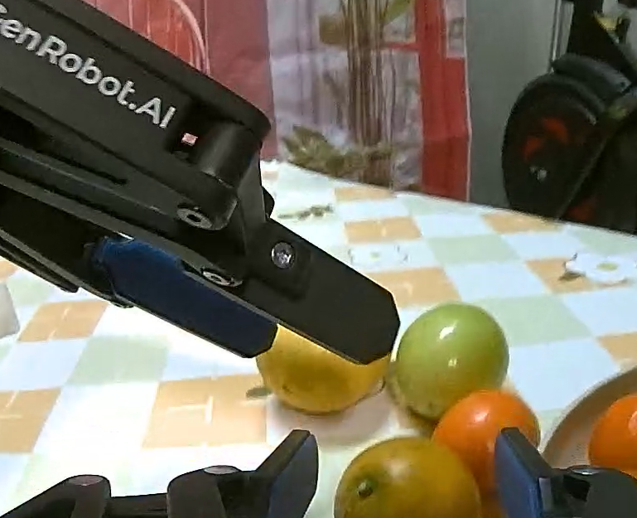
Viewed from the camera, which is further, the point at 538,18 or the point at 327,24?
the point at 538,18

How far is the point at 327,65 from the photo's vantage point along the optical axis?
1062 mm

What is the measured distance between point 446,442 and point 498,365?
48 mm

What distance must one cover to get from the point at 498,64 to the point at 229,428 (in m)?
1.45

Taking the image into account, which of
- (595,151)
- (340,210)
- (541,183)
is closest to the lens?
(340,210)

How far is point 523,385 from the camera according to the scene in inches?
10.28

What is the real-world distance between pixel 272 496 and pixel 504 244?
0.35 m

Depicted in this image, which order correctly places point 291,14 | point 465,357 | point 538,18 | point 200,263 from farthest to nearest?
point 538,18 > point 291,14 > point 465,357 > point 200,263

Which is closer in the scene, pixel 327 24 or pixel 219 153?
pixel 219 153

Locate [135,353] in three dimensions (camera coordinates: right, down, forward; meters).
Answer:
(-0.100, 0.049, 0.325)

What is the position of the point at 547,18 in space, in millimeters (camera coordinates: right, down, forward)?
(584, -650, 1483)

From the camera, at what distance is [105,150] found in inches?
3.29

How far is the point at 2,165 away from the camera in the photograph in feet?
0.34

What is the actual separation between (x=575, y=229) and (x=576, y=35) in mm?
906

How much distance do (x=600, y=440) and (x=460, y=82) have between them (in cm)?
105.7

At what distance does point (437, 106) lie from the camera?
1.15 meters

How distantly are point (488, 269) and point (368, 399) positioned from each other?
6.11 inches

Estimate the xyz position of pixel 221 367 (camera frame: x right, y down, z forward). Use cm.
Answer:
(-4.9, 5.3, 30.2)

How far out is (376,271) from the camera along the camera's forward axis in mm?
396

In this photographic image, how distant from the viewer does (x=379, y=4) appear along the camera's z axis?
3.446 ft

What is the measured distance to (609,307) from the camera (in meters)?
0.32

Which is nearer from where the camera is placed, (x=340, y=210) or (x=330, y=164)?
(x=340, y=210)

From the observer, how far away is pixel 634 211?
1091mm
